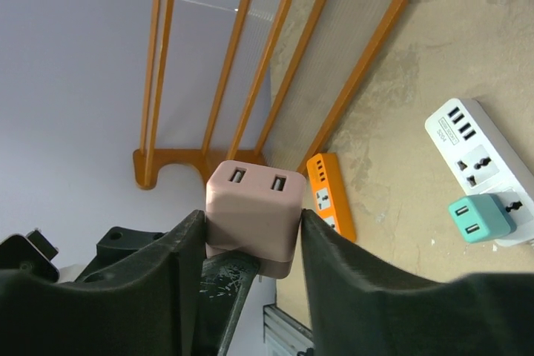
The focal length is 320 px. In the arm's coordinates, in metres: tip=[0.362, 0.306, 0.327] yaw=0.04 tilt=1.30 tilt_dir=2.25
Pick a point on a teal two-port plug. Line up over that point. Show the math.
Teal two-port plug: pixel (483, 220)
Where the gripper would land: right of the picture
Gap right in the picture: about -0.036 m
Gap up in the picture: about -0.019 m
Picture right, in the arm's axes = (cos(yaw), sin(yaw)) = (cos(0.04), sin(0.04)) = (0.999, 0.040)
Picture up, in the arm's axes = (-sin(yaw), cos(yaw)) = (-0.040, 0.999)
Move = gap right * picture right + gap up * picture up = -0.036 * (0.999, 0.040) + (-0.019) * (-0.040, 0.999) = (-0.035, -0.020) m
New position = tip + move = (0.362, 0.306) + (-0.035, -0.020) = (0.327, 0.286) m
Length of the move = sqrt((-0.035)^2 + (-0.020)^2) = 0.040 m
Already lined up (within 0.02 m)? 0.040 >= 0.02, so no
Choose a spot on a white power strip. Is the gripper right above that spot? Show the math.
White power strip: pixel (487, 167)
Where the gripper would land: right of the picture
Gap right in the picture: about -0.056 m
Gap up in the picture: about 0.029 m
Picture right, in the arm's axes = (cos(yaw), sin(yaw)) = (cos(0.04), sin(0.04)) = (0.999, 0.040)
Picture up, in the arm's axes = (-sin(yaw), cos(yaw)) = (-0.040, 0.999)
Move = gap right * picture right + gap up * picture up = -0.056 * (0.999, 0.040) + 0.029 * (-0.040, 0.999) = (-0.057, 0.027) m
New position = tip + move = (0.362, 0.306) + (-0.057, 0.027) = (0.305, 0.333) m
Length of the move = sqrt((-0.057)^2 + 0.027^2) = 0.063 m
Lined up (within 0.02 m)? 0.063 >= 0.02, so no
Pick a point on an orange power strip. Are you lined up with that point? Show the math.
Orange power strip: pixel (332, 209)
Where the gripper would land: right of the picture
Gap right in the picture: about -0.294 m
Gap up in the picture: about -0.031 m
Picture right, in the arm's axes = (cos(yaw), sin(yaw)) = (cos(0.04), sin(0.04)) = (0.999, 0.040)
Picture up, in the arm's axes = (-sin(yaw), cos(yaw)) = (-0.040, 0.999)
Move = gap right * picture right + gap up * picture up = -0.294 * (0.999, 0.040) + (-0.031) * (-0.040, 0.999) = (-0.292, -0.043) m
New position = tip + move = (0.362, 0.306) + (-0.292, -0.043) = (0.070, 0.263) m
Length of the move = sqrt((-0.292)^2 + (-0.043)^2) = 0.295 m
Lined up (within 0.02 m)? 0.295 >= 0.02, so no
